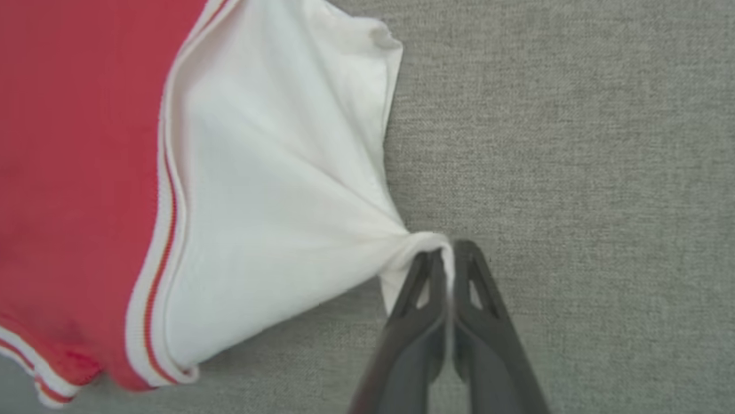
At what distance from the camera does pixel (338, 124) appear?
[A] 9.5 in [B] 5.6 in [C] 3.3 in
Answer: B
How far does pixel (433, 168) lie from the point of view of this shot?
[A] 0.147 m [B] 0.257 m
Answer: A
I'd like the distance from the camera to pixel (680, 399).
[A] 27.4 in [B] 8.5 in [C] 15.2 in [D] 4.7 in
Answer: D
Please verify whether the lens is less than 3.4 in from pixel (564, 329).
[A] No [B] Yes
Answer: A
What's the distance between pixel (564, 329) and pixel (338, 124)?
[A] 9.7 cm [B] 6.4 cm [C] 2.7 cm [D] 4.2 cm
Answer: A
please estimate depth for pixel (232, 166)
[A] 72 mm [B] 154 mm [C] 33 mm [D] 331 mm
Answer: B
